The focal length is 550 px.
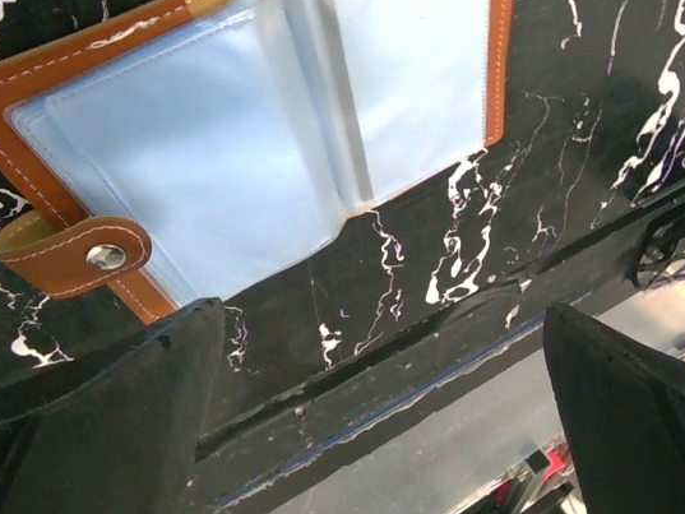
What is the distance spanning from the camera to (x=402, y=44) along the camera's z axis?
0.166 metres

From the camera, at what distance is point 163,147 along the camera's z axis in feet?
0.499

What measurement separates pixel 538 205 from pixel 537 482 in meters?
0.691

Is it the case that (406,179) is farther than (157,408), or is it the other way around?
(406,179)

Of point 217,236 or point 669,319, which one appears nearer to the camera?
point 217,236

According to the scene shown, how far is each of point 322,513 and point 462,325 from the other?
8.81 inches

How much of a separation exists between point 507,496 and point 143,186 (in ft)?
3.059

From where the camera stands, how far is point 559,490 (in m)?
1.009

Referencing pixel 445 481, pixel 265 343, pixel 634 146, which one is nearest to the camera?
pixel 265 343

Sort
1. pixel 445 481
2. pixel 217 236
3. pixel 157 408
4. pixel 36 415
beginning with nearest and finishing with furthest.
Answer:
pixel 36 415, pixel 157 408, pixel 217 236, pixel 445 481

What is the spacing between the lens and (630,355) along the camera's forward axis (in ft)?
0.318

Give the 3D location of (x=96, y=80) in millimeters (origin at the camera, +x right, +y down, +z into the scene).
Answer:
(-57, -41, 133)

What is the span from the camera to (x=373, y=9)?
153mm

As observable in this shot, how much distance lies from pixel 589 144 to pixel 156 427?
0.839 ft

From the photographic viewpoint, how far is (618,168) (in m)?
0.315

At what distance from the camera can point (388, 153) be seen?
0.197m

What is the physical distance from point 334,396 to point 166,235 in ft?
0.641

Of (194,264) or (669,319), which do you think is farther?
(669,319)

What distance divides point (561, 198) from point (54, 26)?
26.0cm

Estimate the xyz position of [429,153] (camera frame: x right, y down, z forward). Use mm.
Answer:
(33, -39, 208)

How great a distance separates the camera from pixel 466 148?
0.709 ft

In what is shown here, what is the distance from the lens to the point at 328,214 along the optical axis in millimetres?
200

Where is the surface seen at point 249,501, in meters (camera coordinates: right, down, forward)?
(-0.061, 0.161, 0.372)
